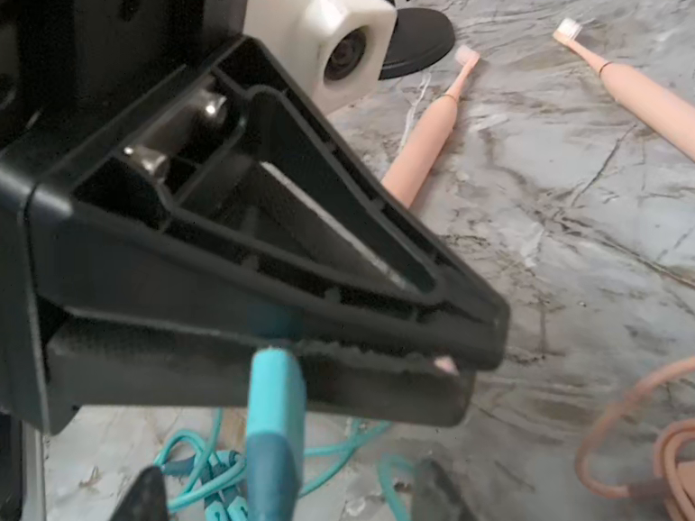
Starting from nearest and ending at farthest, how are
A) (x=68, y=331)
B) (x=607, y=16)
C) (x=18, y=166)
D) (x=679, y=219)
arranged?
(x=18, y=166) < (x=68, y=331) < (x=679, y=219) < (x=607, y=16)

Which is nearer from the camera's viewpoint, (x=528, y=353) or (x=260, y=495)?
(x=260, y=495)

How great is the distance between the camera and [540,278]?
0.346m

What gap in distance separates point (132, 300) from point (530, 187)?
342mm

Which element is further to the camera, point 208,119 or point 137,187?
point 208,119

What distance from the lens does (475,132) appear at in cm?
45.2

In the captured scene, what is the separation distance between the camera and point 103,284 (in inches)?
3.61

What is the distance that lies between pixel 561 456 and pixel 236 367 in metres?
0.208

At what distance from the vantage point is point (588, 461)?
27.7cm

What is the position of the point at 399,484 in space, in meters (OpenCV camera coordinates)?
(0.021, 0.087, 0.285)

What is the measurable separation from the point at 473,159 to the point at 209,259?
0.361 metres

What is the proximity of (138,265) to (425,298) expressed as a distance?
5.0cm

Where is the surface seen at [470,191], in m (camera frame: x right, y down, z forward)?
(0.079, -0.045, 0.407)

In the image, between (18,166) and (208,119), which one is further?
(208,119)

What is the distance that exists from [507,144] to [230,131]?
0.345m

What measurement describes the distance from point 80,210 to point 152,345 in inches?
1.28

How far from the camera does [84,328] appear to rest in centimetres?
10.8

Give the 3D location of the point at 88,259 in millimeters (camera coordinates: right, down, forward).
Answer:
(-39, 0, 89)

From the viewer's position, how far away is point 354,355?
0.106 meters

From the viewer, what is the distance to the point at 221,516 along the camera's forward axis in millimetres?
276

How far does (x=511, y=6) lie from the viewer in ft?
1.909

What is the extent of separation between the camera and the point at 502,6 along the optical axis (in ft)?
1.927

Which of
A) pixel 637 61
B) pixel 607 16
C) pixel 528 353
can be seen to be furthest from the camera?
pixel 607 16
